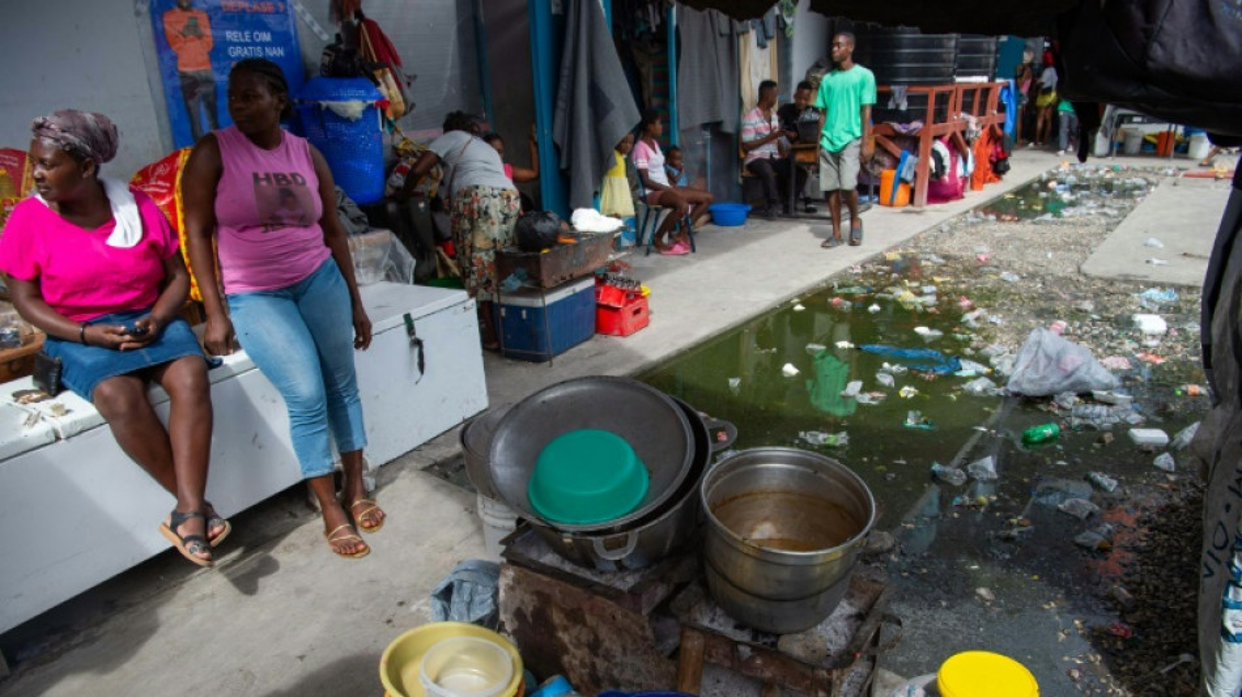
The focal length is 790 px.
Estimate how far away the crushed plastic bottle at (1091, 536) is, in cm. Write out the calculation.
Endpoints: (1075, 543), (1114, 526)
Actual size ≈ 18.0 cm
Size in the image = √((1114 - 1075)² + (543 - 526)²) = 43 px
Depth = focal length · actual size / size in the image = 790 · 18.0 / 43 = 330.7 cm
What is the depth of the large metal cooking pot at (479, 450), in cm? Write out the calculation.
Endpoints: (506, 405), (494, 500)
Actual size ≈ 33.3 cm
Size in the image = √((506 - 494)² + (500 - 405)²) = 96 px
Depth = focal length · actual size / size in the image = 790 · 33.3 / 96 = 274.0 cm
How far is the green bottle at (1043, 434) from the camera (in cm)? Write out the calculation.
Endpoints: (1021, 438), (1060, 429)
Actual size ≈ 21.9 cm
Size in the image = √((1060 - 1021)² + (438 - 429)²) = 40 px
Depth = focal length · actual size / size in the image = 790 · 21.9 / 40 = 432.5 cm
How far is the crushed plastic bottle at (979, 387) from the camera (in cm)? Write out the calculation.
Endpoints: (962, 387), (1001, 387)
Actual size ≈ 24.9 cm
Size in the image = 1001 - 962 = 39 px
Depth = focal length · actual size / size in the image = 790 · 24.9 / 39 = 504.4 cm
